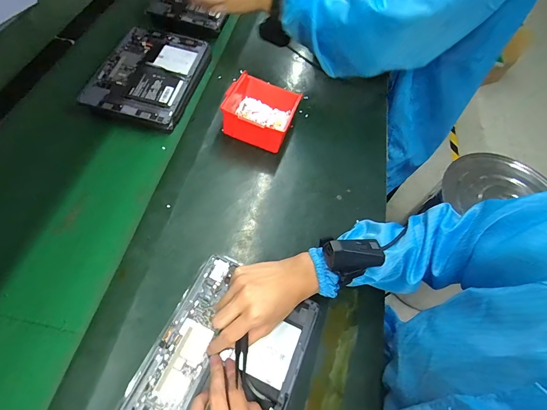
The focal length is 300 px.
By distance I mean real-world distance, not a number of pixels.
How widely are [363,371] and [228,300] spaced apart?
0.217 metres

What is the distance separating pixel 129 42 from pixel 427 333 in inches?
29.70

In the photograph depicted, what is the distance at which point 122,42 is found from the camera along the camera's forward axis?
649 millimetres

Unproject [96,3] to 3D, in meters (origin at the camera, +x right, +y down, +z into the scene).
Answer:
(-0.434, -0.495, 0.742)

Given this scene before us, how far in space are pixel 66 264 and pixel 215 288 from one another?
0.217m

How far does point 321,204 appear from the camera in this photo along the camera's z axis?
1.736 ft

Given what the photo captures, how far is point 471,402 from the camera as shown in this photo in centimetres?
23.5

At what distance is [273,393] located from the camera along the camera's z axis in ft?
1.174

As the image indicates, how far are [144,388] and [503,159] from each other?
1179 millimetres

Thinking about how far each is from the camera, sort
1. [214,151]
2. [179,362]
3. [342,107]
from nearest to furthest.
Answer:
[179,362] → [214,151] → [342,107]

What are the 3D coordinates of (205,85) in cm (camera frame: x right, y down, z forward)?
(-14.1, -24.9, 63.0)

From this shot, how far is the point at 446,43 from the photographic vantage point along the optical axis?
594 millimetres

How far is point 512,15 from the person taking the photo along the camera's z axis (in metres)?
0.540

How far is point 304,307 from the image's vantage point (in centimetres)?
41.3

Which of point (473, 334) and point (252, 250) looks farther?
point (252, 250)

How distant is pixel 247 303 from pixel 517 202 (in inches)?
11.65

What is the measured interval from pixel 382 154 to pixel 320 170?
14.8cm

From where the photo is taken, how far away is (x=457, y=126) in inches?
86.38

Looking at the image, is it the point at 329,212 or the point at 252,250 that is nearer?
the point at 252,250

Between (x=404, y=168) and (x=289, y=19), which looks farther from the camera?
(x=404, y=168)

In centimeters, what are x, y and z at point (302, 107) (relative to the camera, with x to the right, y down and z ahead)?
(6.2, -21.1, 65.0)

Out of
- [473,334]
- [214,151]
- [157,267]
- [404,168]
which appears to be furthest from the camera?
[404,168]

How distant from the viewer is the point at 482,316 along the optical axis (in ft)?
0.880
